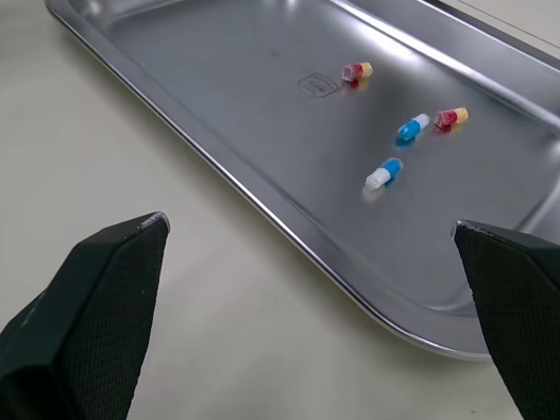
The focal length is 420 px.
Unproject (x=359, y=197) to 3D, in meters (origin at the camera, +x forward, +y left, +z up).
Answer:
(0.187, -0.036, 0.006)

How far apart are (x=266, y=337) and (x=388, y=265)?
5.7cm

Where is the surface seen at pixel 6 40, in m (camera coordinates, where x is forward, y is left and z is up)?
(0.233, 0.157, 0.097)

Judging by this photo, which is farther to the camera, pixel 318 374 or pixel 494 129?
pixel 494 129

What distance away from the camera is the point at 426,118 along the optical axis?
0.728ft

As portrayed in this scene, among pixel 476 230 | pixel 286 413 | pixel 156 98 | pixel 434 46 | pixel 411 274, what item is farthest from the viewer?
pixel 434 46

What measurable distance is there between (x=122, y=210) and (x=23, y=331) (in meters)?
0.116

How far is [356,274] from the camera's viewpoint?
0.137 metres

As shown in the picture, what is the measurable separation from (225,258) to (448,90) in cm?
17.8

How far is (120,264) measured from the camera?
74 millimetres

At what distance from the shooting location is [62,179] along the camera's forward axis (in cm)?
17.7

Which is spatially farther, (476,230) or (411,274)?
(411,274)

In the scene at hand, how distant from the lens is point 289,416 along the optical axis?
129 mm

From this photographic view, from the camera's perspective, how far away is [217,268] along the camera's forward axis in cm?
15.8

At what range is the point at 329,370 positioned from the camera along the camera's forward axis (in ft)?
0.455

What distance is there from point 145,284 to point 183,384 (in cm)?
5.9

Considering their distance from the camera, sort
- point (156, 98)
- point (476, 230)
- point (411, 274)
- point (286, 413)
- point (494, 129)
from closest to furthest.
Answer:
point (476, 230) → point (286, 413) → point (411, 274) → point (156, 98) → point (494, 129)

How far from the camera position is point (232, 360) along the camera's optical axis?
13.8 centimetres

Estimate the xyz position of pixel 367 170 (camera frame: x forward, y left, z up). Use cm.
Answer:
(19.9, -4.2, 1.9)

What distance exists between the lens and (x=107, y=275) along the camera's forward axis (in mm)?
69

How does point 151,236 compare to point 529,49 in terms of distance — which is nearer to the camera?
point 151,236

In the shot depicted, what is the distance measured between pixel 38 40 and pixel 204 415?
0.226 m

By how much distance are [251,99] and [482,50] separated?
0.497 feet
